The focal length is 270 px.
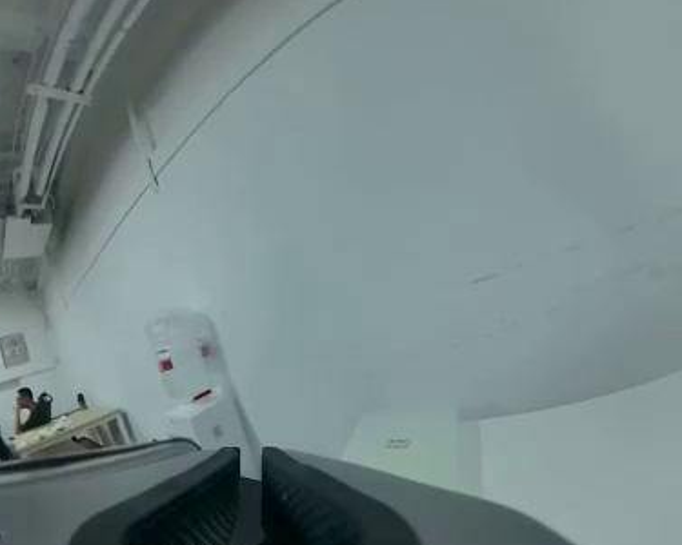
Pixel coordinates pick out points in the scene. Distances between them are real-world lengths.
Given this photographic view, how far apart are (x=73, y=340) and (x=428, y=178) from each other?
395.7 centimetres

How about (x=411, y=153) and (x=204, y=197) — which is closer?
(x=411, y=153)

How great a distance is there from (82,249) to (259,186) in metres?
2.193

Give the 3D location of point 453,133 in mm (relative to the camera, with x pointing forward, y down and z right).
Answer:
(788, -396, 338)

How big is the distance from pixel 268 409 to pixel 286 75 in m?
1.400

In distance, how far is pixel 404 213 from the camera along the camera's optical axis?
2.839 feet

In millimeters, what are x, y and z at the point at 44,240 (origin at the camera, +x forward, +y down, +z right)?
(1917, -502, -3200)

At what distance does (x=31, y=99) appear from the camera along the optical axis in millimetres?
989

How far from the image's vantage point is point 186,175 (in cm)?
120.0

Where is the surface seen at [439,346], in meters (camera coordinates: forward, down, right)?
(0.847, 0.215, 0.306)

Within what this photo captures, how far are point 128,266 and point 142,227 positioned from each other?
354mm

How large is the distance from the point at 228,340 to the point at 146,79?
5.562 feet

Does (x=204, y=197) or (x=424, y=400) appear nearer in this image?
(x=424, y=400)

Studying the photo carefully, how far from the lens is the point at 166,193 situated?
1267 millimetres

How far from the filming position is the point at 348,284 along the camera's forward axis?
3.112 feet

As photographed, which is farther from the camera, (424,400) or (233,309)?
(233,309)

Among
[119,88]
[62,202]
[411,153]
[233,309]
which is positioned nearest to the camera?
[411,153]

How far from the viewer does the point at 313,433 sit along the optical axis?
1.034m

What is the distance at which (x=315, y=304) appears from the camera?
0.998m

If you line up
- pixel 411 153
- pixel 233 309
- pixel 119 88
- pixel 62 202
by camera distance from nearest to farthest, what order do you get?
1. pixel 411 153
2. pixel 233 309
3. pixel 119 88
4. pixel 62 202

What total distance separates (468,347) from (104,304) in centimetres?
250.5

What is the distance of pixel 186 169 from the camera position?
119.6 cm

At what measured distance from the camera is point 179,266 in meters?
1.274
